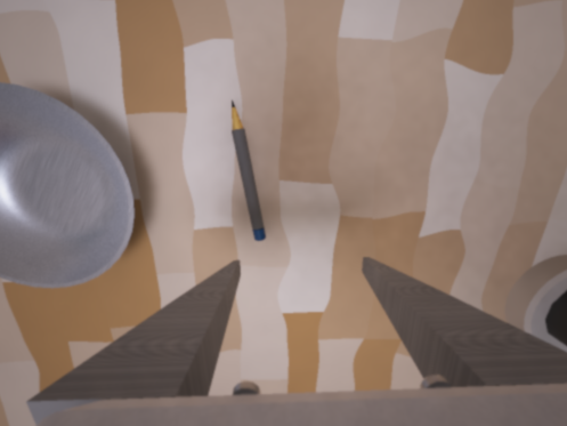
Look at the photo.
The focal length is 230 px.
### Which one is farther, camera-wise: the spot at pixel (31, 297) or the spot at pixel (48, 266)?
the spot at pixel (31, 297)

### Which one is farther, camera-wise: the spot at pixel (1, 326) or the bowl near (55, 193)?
the spot at pixel (1, 326)

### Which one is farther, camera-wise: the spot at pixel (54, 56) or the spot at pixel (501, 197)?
the spot at pixel (501, 197)

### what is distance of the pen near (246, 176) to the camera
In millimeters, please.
~163 millimetres

